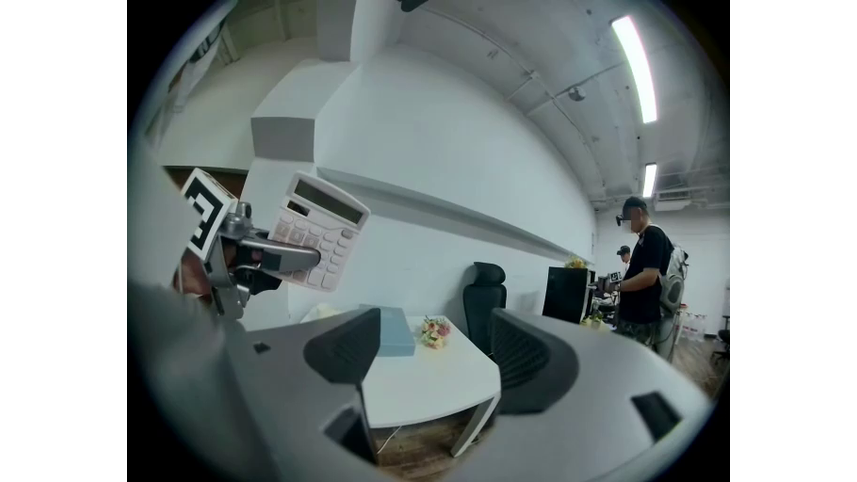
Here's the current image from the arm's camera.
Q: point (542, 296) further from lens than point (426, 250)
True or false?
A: True
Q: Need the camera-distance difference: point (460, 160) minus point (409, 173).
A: Approximately 0.137 meters
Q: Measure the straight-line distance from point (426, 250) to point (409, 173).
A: Approximately 0.480 meters
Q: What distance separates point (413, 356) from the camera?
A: Approximately 0.457 meters
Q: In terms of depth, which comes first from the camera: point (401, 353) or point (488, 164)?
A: Point (401, 353)
